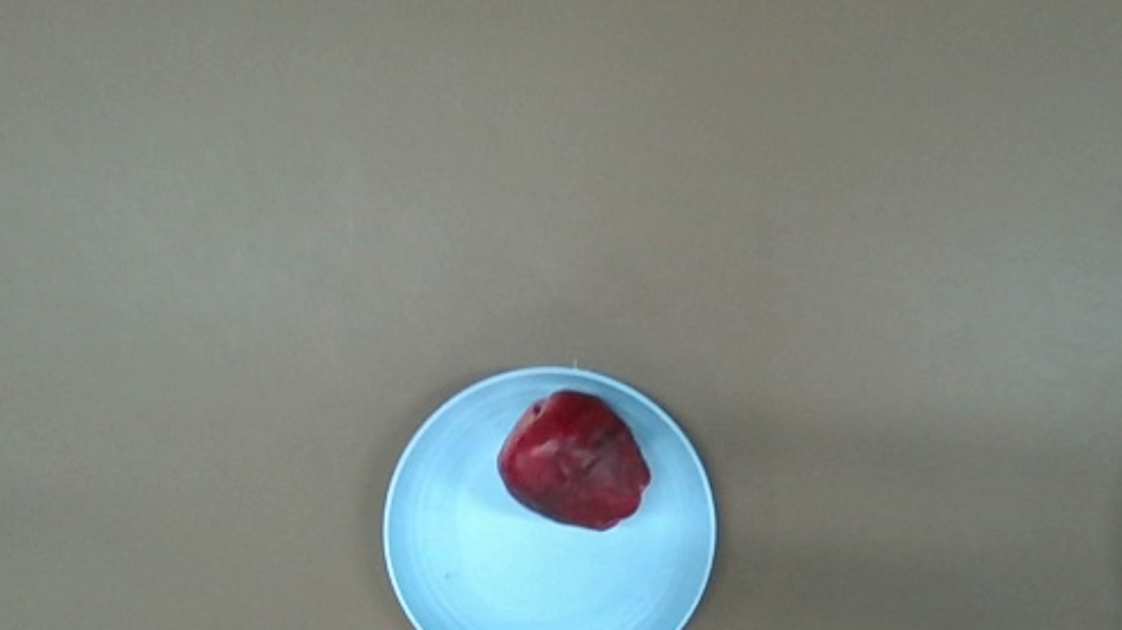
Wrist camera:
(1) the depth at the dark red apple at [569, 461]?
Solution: 47.9cm
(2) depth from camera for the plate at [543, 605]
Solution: 55.8cm
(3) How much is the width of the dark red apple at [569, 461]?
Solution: 8.0cm
